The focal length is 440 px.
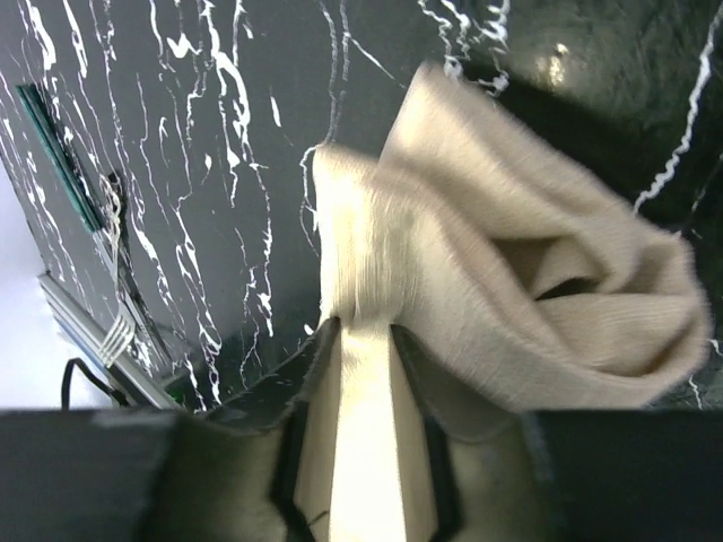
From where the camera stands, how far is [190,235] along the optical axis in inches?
9.71

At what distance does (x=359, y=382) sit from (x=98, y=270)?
341 millimetres

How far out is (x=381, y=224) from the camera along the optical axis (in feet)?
0.422

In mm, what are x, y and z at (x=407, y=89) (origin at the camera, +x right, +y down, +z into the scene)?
(11, -51, 122)

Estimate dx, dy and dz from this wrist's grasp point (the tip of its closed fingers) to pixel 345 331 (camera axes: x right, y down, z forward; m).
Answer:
(-0.005, 0.000, 0.004)

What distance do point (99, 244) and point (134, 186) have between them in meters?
0.117

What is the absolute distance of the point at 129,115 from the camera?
0.237 meters

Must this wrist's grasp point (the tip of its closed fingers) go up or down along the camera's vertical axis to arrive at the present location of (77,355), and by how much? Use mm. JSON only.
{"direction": "down", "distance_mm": 95}

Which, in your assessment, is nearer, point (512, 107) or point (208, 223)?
point (512, 107)

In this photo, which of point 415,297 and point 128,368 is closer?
point 415,297

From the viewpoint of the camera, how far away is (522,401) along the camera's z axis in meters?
0.119

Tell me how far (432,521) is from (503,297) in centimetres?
6.5

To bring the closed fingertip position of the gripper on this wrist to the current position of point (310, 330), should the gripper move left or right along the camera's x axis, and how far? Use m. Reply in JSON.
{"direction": "left", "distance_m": 0.024}

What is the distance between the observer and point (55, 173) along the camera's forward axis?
1.206 feet

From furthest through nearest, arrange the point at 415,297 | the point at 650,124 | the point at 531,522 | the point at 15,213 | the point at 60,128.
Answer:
the point at 15,213 → the point at 60,128 → the point at 415,297 → the point at 650,124 → the point at 531,522

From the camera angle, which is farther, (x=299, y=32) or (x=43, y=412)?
(x=299, y=32)

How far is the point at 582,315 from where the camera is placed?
10.6 centimetres

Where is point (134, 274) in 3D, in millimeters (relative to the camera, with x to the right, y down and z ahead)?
(-176, -1, 336)

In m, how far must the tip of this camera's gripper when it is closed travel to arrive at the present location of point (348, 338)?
0.007

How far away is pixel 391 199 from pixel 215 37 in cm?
10.3

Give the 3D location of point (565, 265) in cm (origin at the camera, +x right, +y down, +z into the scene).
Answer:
(4.9, -0.2, 10.8)

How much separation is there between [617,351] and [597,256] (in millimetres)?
23

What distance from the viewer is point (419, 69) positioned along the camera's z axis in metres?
0.117

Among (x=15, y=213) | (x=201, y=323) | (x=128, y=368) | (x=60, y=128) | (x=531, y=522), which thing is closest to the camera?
(x=531, y=522)

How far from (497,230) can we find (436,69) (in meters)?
0.045

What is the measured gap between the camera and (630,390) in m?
0.102

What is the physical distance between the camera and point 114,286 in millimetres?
376
